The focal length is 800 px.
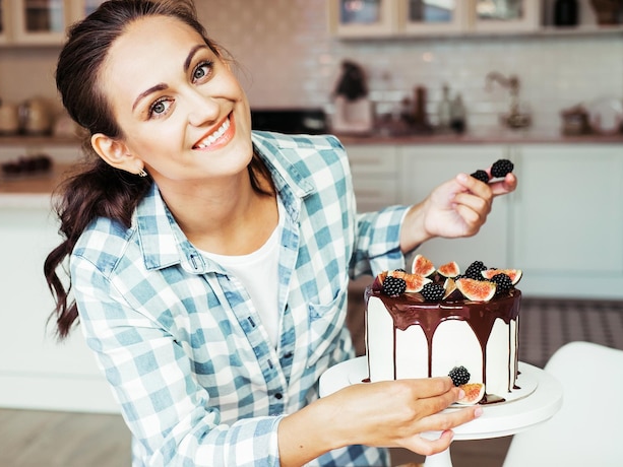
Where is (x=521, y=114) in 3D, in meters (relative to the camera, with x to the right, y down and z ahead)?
(1.35, -0.77, 5.15)

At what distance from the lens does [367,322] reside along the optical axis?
1.22m

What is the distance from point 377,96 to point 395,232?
397cm

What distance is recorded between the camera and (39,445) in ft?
9.92

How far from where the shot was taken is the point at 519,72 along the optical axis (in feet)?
17.2

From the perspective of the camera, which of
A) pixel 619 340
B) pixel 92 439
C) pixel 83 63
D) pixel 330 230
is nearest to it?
pixel 83 63

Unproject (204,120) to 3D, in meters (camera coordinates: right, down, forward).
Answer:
(-0.16, -0.17, 1.21)

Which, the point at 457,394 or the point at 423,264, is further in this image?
the point at 423,264

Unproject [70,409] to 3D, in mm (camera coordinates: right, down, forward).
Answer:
(-983, 720, 3274)

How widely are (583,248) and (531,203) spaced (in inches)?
15.9

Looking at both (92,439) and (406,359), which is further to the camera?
(92,439)

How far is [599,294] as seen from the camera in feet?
15.5

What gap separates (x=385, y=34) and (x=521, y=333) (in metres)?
2.05

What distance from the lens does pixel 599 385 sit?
1.43 m

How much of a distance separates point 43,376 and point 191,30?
7.50 ft

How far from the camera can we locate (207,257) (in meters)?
1.40

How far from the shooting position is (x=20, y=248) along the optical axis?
3107 millimetres

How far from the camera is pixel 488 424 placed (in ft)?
3.32

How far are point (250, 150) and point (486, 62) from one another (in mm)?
4321

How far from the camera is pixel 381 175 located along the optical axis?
4.82 m

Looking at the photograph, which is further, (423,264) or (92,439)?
(92,439)

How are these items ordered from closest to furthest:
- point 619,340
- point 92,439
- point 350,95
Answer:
point 92,439
point 619,340
point 350,95

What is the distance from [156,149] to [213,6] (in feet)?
15.0
